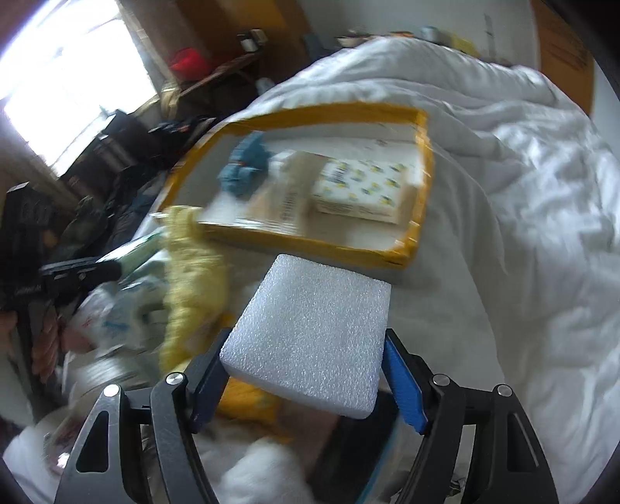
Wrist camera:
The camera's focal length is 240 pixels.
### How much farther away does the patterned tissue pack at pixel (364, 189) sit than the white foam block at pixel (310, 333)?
3.1 inches

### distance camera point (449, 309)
6.1 inches

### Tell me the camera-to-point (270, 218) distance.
7.4 inches

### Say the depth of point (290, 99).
12.0 inches

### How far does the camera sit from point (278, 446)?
3.9 inches

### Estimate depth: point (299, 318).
4.2 inches

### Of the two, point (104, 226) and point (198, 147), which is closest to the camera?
point (198, 147)

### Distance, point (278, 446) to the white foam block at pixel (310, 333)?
2.6 inches

